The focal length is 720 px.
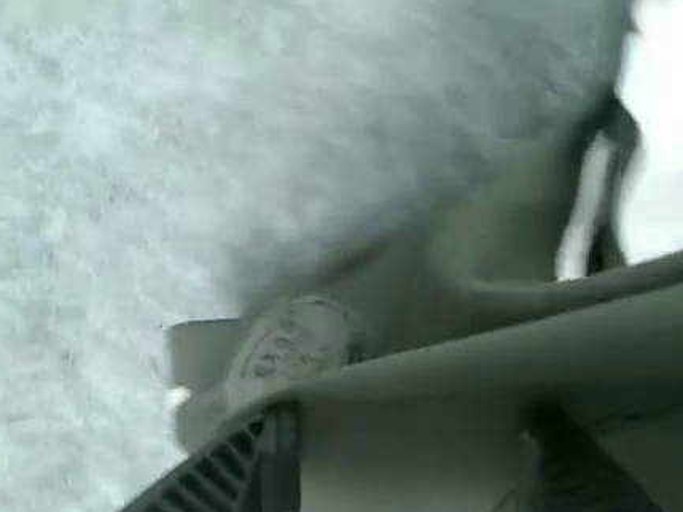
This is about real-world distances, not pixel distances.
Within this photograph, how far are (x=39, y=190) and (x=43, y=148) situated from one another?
0.011 metres

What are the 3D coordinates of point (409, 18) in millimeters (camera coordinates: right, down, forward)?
(16, -56, 173)

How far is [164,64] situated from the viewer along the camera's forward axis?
0.598 feet

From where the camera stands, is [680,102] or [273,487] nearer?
[273,487]

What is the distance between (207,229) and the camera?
18.0cm

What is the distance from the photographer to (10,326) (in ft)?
0.614

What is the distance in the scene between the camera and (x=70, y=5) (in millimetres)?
187

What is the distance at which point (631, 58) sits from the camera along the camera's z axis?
6.47 inches

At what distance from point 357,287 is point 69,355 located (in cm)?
7.8

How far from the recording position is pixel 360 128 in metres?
0.174

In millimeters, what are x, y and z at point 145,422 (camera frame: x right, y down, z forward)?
(-50, 42, 181)

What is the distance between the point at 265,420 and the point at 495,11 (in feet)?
0.354

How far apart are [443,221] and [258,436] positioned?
73 mm

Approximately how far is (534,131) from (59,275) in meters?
0.123

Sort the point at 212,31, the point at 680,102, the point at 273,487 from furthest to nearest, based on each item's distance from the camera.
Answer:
the point at 212,31 > the point at 680,102 > the point at 273,487

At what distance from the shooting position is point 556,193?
16.2 centimetres

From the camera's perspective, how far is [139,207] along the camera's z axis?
7.19 inches

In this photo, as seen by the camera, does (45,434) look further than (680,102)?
Yes

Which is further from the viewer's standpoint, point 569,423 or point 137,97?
point 137,97

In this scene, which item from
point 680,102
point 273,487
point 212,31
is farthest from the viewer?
point 212,31

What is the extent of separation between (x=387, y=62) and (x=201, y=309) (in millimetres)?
75

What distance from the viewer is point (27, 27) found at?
18.9cm

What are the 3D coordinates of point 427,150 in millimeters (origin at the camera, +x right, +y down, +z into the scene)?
(20, -25, 172)
